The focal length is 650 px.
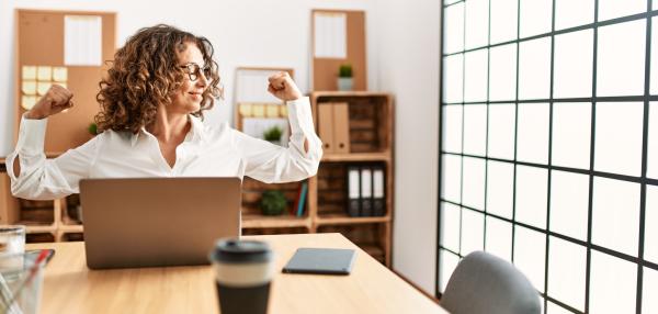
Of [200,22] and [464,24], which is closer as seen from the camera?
[464,24]

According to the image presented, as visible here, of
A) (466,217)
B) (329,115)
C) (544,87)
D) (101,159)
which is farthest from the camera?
(329,115)

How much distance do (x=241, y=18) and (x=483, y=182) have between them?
211 cm

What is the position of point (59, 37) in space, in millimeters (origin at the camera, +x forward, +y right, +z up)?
(4242, -1757, 777)

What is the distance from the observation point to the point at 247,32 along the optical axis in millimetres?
4539

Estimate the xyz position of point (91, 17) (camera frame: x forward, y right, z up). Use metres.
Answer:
(4.29, -1.57, 0.92)

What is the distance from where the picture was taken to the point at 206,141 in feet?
7.34

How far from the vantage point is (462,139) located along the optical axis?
368 centimetres

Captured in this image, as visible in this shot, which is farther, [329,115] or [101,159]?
[329,115]

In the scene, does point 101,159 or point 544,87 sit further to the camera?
point 544,87

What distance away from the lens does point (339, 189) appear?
476 cm

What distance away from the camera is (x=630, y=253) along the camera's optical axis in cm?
233

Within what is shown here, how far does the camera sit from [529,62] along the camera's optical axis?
2.97 meters

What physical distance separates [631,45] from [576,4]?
38cm

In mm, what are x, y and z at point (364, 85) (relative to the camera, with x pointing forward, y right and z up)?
(4672, 256, 516)

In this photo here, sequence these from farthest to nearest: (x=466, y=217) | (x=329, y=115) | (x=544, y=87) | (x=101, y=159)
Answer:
(x=329, y=115)
(x=466, y=217)
(x=544, y=87)
(x=101, y=159)

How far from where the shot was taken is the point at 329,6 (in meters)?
4.66

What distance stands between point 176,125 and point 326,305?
109 cm

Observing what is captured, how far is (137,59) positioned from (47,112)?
14.2 inches

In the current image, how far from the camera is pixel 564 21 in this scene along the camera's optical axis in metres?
2.70

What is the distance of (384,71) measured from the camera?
4684mm

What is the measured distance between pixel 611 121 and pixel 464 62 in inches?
52.5

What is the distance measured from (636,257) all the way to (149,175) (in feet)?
5.59
